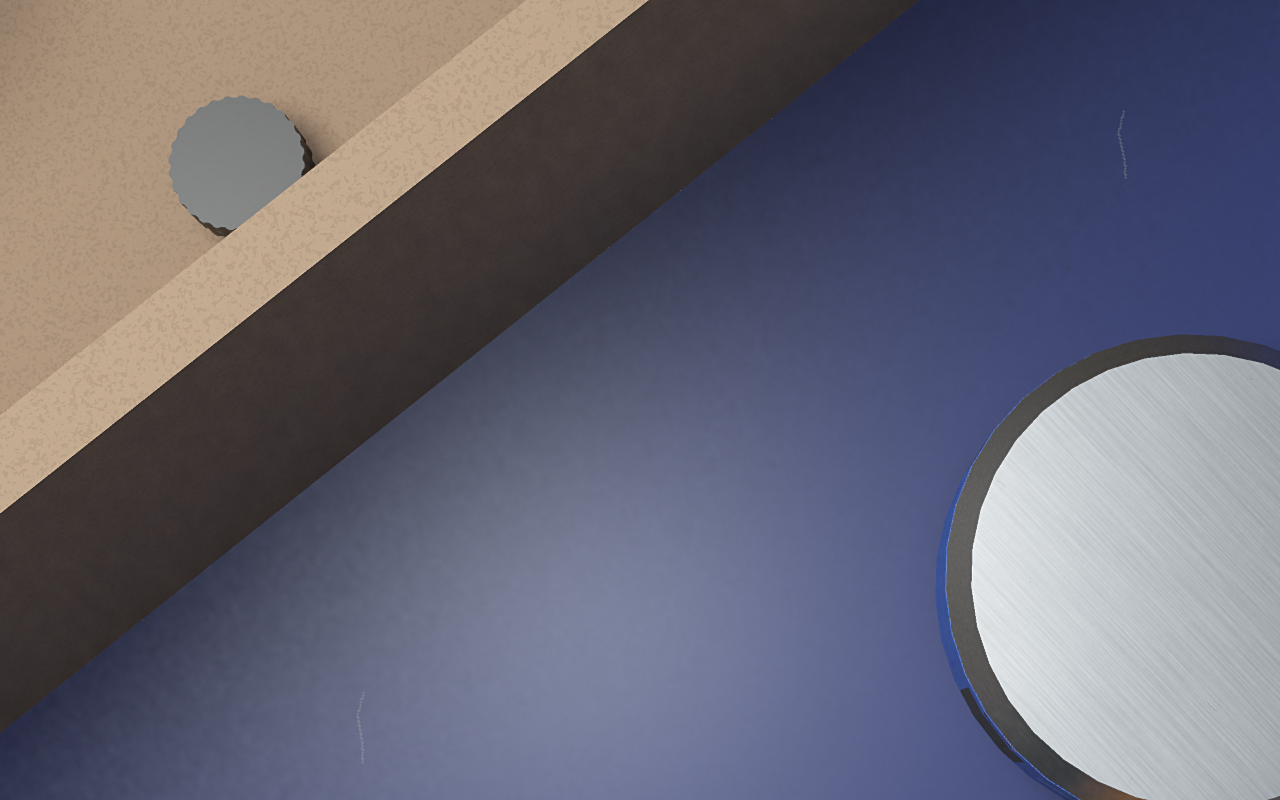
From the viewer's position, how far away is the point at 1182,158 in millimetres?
463

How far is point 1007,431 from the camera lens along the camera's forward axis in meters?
0.425

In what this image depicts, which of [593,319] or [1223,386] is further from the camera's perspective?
[593,319]

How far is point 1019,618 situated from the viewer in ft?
1.371

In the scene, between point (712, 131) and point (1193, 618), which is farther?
point (712, 131)

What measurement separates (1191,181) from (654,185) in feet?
0.334

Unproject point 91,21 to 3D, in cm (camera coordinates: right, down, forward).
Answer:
(-10.6, -7.3, 47.5)

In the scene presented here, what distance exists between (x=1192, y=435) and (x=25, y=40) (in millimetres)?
232

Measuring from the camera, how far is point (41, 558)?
0.377m

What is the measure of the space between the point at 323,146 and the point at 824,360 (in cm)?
10.3

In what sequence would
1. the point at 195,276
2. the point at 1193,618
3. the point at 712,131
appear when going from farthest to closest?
1. the point at 712,131
2. the point at 1193,618
3. the point at 195,276

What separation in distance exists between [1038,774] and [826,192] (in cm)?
11.7

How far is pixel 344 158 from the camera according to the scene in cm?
34.8

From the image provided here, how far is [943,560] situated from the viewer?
431 mm

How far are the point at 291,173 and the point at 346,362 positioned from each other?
65 mm

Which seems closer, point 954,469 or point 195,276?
point 195,276

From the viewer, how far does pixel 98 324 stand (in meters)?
0.466

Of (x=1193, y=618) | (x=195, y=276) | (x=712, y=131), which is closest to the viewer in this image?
(x=195, y=276)

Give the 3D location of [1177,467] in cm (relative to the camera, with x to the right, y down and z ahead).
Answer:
(9.2, 1.1, 42.0)

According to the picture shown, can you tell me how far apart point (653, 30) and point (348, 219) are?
5.5 cm

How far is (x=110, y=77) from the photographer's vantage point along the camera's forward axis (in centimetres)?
47.3

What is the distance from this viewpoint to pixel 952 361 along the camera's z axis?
460 mm

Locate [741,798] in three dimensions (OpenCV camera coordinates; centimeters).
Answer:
(1.9, 7.3, 45.0)
